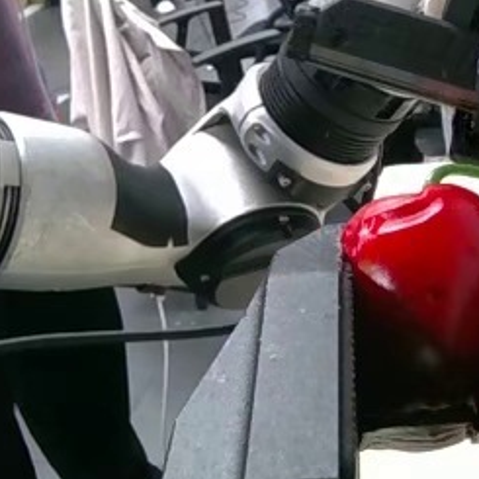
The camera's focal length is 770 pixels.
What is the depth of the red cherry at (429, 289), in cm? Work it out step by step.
True size ≈ 2.6 cm
Edges: (420, 191), (442, 425)
Apparent size = √((442 - 420)² + (425 - 191)²) = 235 px
Distance from the camera = focal length · true size / apparent size = 770 · 2.6 / 235 = 8.5 cm
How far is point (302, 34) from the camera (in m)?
0.177
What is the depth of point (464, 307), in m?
0.081
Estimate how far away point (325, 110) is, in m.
0.309
